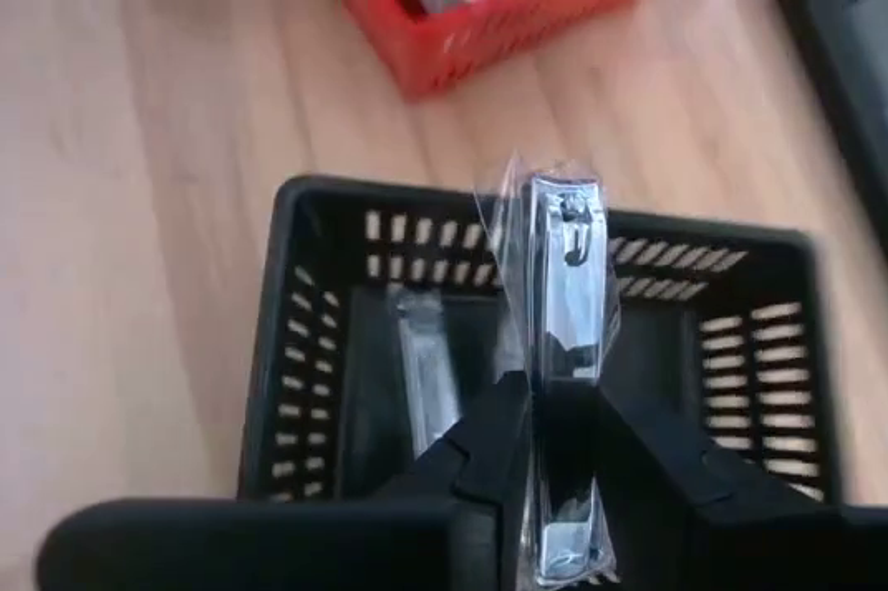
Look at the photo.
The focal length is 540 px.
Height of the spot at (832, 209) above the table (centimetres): 0.0
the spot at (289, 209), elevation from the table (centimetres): 5.5
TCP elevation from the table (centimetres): 7.7
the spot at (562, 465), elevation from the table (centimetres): 8.4
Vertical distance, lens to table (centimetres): 18.1
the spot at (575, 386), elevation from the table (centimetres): 8.8
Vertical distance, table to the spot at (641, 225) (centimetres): 5.0
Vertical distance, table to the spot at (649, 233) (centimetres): 4.8
